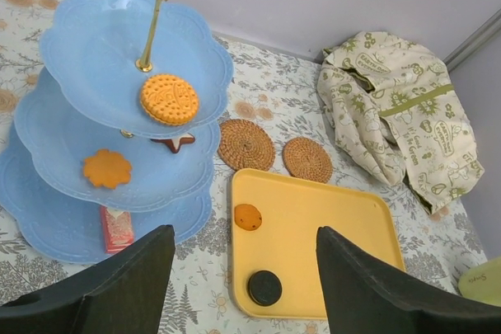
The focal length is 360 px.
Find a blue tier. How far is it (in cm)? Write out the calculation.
Location: (93, 43)
Opposite edges: (51, 27), (227, 98)
Apparent size = √((227 − 51)² + (98 − 27)²) = 190 px
Actual size ≈ 15.0 cm
Depth = focal length × actual size / apparent size = 360 × 15.0 / 190 = 28.4 cm
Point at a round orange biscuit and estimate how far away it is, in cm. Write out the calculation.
Location: (168, 94)
Opposite edges: (142, 86), (195, 113)
Apparent size = √((195 − 142)² + (113 − 86)²) = 59 px
Actual size ≈ 4.7 cm
Depth = focal length × actual size / apparent size = 360 × 4.7 / 59 = 28.7 cm
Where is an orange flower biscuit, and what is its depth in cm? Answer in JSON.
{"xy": [107, 168], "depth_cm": 34.0}
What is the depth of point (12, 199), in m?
0.39
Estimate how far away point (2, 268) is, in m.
0.36
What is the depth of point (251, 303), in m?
0.46
